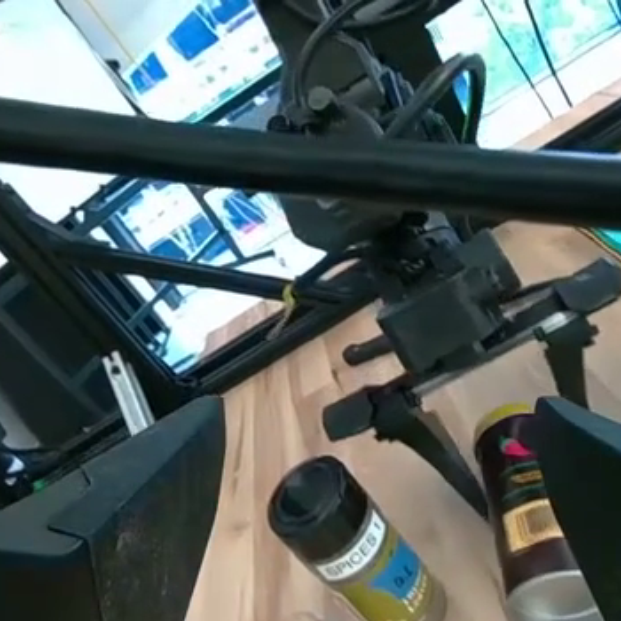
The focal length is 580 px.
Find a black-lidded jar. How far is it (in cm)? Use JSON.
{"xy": [330, 526], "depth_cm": 24.6}
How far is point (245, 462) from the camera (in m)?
0.511
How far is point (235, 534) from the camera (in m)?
0.442
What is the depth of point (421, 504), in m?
0.365
